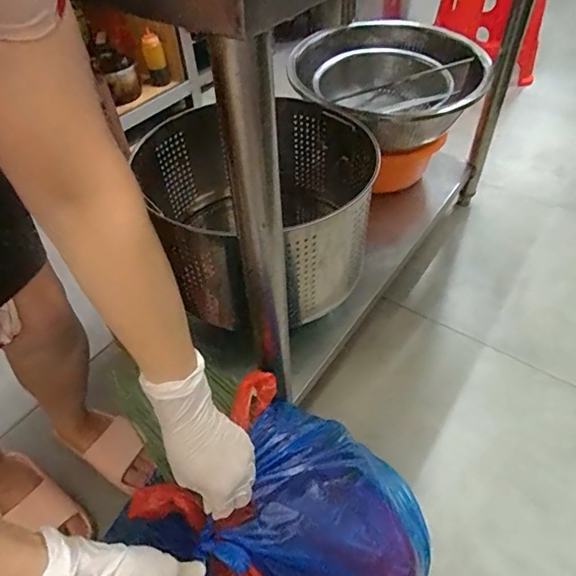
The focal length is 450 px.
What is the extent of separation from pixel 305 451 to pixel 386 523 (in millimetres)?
127

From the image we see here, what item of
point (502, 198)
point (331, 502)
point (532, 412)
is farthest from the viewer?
point (502, 198)

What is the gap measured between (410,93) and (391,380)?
71.4 centimetres

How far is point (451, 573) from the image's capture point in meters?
0.711

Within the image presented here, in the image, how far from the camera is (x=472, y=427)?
0.859 meters

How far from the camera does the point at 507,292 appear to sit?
1.100 metres

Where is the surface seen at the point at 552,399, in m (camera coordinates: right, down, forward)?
(0.523, 0.221, 0.896)

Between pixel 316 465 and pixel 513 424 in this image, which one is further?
pixel 513 424

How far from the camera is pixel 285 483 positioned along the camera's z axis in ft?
1.675

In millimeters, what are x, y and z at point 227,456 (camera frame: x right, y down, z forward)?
(-56, 158, 425)

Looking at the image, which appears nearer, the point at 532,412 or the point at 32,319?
the point at 32,319

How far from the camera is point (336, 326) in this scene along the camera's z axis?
92.4 cm

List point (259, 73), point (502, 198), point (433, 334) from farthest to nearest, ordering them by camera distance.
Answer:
point (502, 198) → point (433, 334) → point (259, 73)

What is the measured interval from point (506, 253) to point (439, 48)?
1.784ft

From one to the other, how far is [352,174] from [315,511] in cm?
56.6

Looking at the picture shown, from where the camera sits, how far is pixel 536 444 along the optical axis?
0.833 meters

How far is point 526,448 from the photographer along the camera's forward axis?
0.828 meters

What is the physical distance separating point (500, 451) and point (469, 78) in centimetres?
80.2

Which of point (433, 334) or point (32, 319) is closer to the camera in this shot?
point (32, 319)

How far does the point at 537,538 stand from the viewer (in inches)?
28.52

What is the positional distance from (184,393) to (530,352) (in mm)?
842

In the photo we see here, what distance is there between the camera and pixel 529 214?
4.309 feet

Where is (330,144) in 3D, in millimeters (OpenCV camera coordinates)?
(78, -263, 835)
